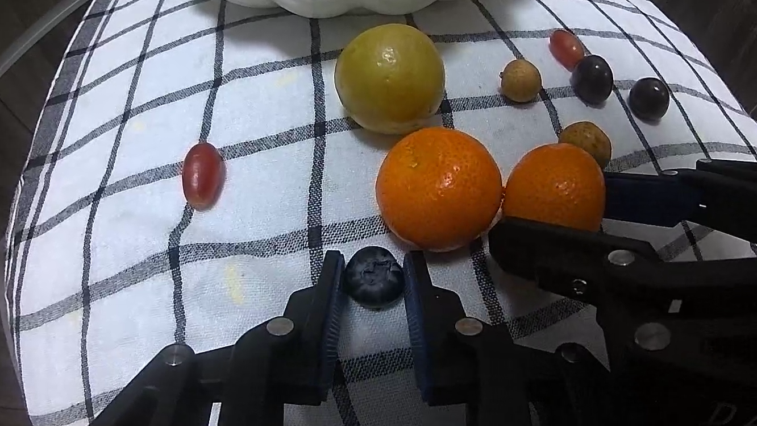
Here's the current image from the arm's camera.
Q1. depth check: moving the checked cloth at (121, 92) to the blueberry, does it go closer to the camera or farther from it?
(A) closer
(B) farther
A1. A

Q2. hey, in this photo is the blueberry on the left or right side of the checked cloth at (121, 92)?
(A) right
(B) left
A2. A

Q3. Is the blueberry less broad than 60 millimetres?
(A) Yes
(B) No
A3. A

Q4. Using the checked cloth at (121, 92) as the anchor, which vertical direction in the image is the blueberry? Pick up or down.
(A) up
(B) down
A4. B

